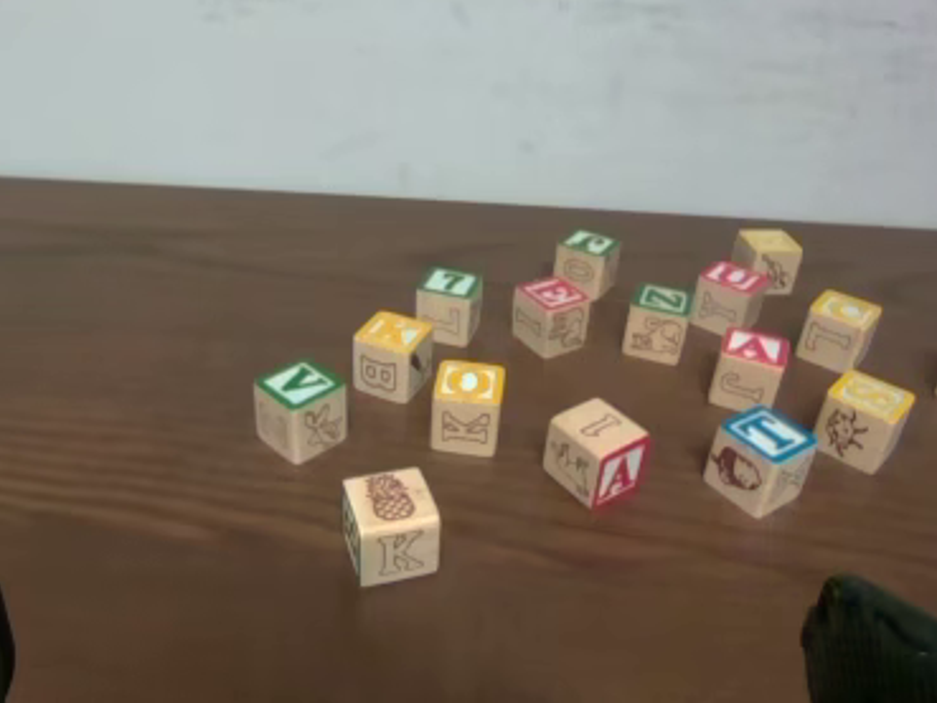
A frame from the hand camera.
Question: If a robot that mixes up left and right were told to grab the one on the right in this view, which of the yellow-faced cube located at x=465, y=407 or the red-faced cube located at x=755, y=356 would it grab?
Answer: the yellow-faced cube

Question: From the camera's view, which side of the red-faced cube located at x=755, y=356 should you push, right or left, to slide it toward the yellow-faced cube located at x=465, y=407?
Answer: right

